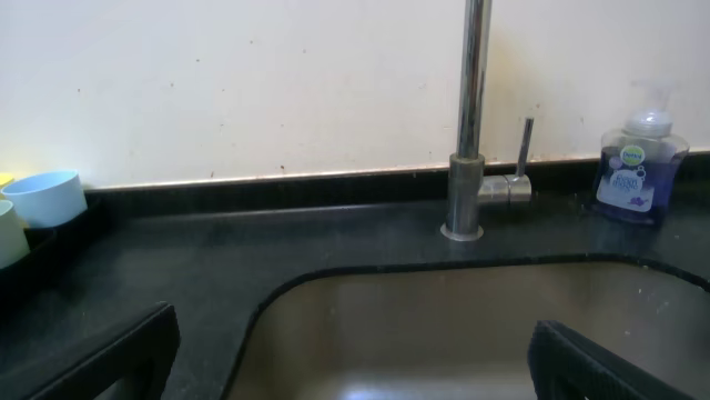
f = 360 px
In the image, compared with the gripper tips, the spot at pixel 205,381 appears lower.
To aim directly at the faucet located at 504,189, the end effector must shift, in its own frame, down.
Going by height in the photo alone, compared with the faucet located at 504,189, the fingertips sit lower.
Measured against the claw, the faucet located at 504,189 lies right.
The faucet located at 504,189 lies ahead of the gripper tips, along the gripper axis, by 11.3 inches.
